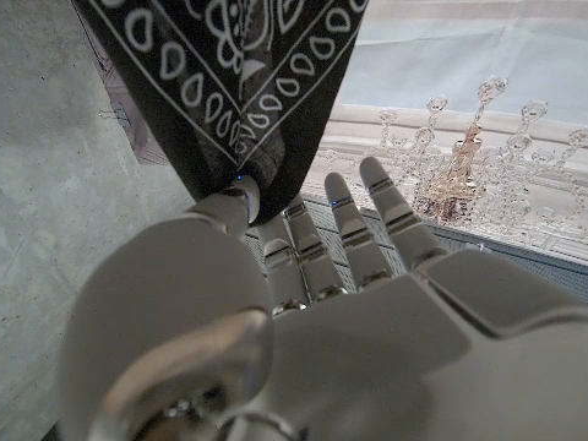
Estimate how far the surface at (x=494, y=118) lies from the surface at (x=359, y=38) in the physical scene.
182 mm

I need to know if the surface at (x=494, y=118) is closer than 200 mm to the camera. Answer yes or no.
No

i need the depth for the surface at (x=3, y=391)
Depth: 676 mm.

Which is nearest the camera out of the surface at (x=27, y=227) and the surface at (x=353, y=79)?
Going with the surface at (x=353, y=79).

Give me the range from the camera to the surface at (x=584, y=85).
Maybe 271 mm.

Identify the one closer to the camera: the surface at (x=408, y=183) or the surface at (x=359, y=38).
The nearer one is the surface at (x=359, y=38).

